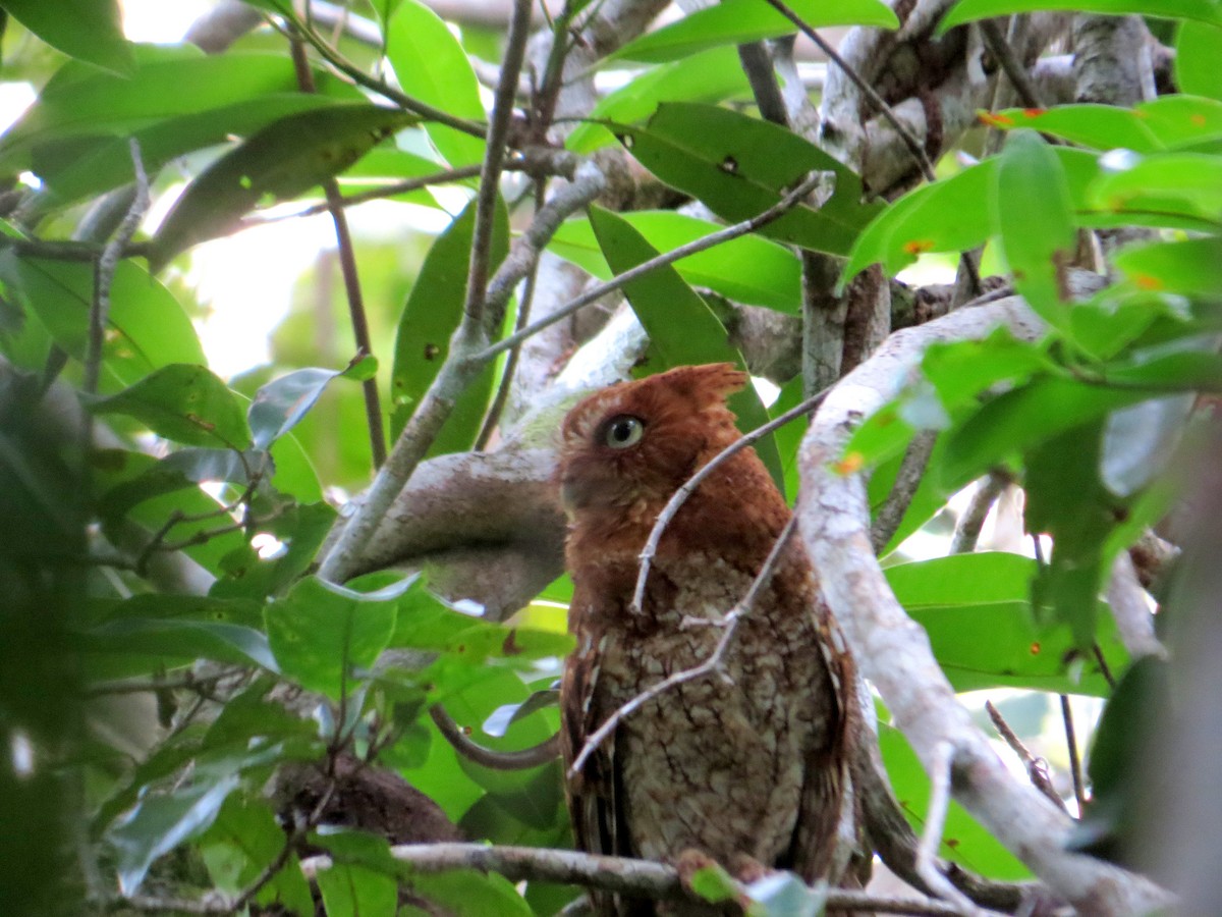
What does the thin twig at (x=347, y=279) measure across?
0.6 cm
What is the maximum extent of the green leaf at (x=678, y=322)?
A. 6.5 cm
B. 20.9 cm
C. 11.7 cm
D. 3.6 cm
C
What's the z-distance of the green leaf at (x=678, y=322) from the camera?
A. 107.7 cm
B. 33.8 cm
C. 60.3 cm
D. 18.9 cm
C
